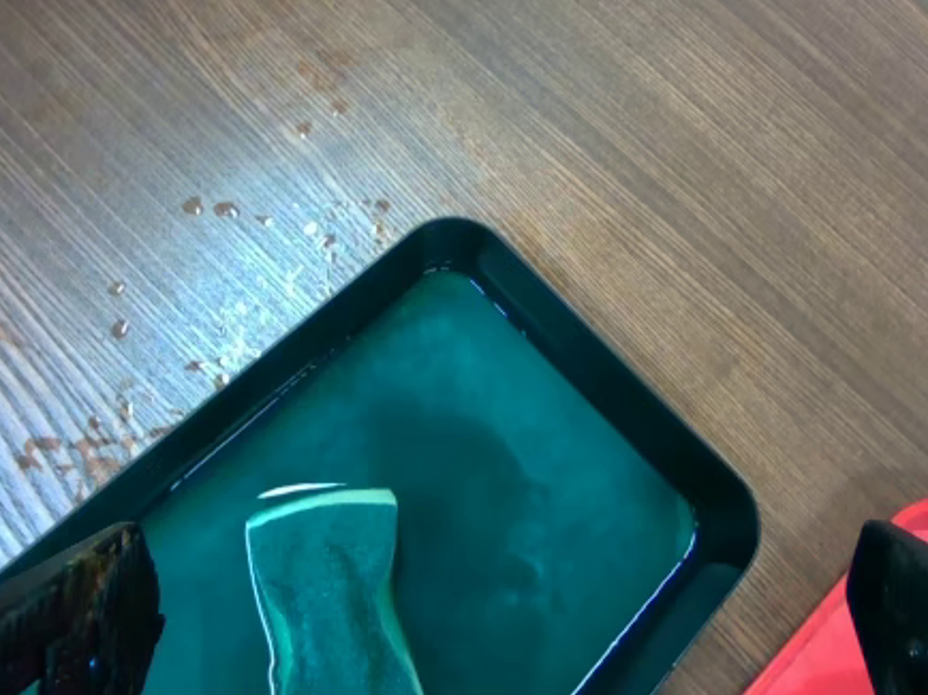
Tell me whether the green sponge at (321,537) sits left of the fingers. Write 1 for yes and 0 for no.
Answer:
1
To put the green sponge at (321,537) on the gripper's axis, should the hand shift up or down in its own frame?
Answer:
down
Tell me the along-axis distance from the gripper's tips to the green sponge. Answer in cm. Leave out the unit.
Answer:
12.4
